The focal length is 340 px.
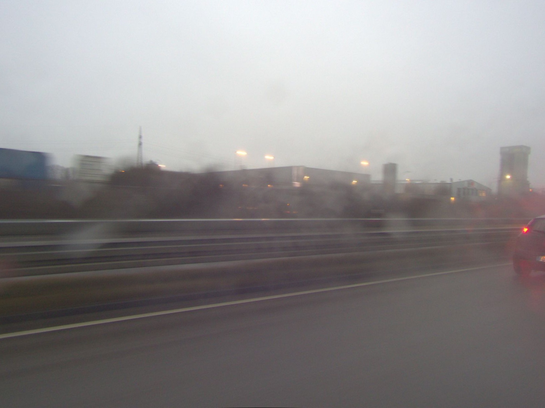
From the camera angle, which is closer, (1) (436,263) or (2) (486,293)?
(2) (486,293)

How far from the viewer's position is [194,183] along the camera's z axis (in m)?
21.3

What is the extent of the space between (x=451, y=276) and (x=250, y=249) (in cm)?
443

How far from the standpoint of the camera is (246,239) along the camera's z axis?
254 inches

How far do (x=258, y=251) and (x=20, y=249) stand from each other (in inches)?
151

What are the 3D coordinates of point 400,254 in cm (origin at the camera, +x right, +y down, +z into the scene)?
(354, 134, 941)

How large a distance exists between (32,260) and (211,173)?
669 inches

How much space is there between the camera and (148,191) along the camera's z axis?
68.7 ft

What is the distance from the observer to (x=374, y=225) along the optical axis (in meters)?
8.51

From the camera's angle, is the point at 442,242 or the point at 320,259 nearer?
the point at 320,259

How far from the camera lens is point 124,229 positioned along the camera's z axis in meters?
5.33

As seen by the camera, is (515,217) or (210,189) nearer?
(515,217)

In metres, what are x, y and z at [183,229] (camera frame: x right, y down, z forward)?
(-1.58, 0.43, 5.89)

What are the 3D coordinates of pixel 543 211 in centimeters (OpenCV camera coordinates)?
(500, 14, 634)

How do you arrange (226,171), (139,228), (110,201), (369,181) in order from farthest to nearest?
(369,181) → (226,171) → (110,201) → (139,228)

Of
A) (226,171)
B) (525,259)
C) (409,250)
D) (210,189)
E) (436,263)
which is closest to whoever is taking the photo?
(525,259)

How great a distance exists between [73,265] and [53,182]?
18557 mm

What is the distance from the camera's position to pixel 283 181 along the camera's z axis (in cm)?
2900

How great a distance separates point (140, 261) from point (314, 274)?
3374 mm

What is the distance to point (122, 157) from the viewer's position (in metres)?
36.2

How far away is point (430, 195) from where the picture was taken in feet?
115

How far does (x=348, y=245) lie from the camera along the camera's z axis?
25.5ft

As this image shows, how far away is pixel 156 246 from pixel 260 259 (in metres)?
2.95
